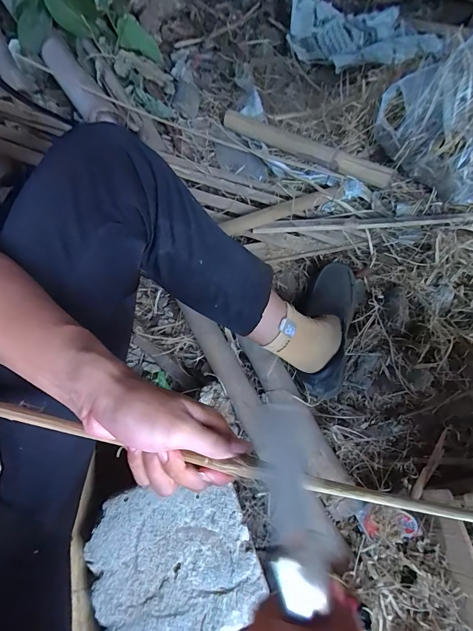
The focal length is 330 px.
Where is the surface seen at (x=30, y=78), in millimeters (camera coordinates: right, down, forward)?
(-524, -601, 937)

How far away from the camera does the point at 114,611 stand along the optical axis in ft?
1.17

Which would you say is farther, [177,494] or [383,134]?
[383,134]

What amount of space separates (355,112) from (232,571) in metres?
0.95

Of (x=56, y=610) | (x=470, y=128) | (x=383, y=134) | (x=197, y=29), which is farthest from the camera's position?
(x=197, y=29)

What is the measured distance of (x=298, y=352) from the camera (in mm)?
531

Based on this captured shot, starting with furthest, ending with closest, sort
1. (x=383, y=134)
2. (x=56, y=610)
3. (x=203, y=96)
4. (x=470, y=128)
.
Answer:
(x=203, y=96)
(x=383, y=134)
(x=470, y=128)
(x=56, y=610)

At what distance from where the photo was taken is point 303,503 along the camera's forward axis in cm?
46.6

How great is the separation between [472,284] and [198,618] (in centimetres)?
74.4

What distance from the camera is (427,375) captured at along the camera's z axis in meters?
0.58

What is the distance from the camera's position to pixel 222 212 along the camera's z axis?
2.307 feet

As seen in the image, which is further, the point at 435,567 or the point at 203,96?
the point at 203,96

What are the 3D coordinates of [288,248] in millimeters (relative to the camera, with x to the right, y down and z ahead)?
(105, -129, 667)

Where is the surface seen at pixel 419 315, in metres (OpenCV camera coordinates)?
(0.375, 0.004, 0.659)

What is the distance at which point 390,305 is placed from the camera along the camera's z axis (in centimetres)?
63.4

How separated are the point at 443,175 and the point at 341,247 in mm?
269

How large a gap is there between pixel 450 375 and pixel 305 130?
0.69m

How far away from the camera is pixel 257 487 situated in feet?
1.61

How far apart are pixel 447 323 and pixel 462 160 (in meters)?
0.34

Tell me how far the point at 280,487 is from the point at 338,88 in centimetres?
106.8

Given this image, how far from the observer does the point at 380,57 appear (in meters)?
1.03

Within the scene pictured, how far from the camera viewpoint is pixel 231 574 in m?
0.37
